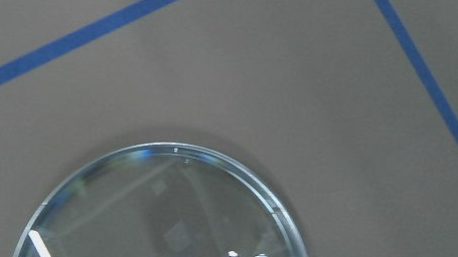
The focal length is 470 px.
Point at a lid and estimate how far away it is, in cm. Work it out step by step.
Location: (162, 225)
Edge pixels: (27, 226), (294, 226)
Size in the image = 294 − 27 = 267 px
True size ≈ 16.6 cm
Depth = focal length × true size ÷ size in the image = 470 × 16.6 ÷ 267 = 29.2 cm
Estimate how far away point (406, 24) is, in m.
0.332
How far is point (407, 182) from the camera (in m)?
0.311
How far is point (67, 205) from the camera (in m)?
0.284
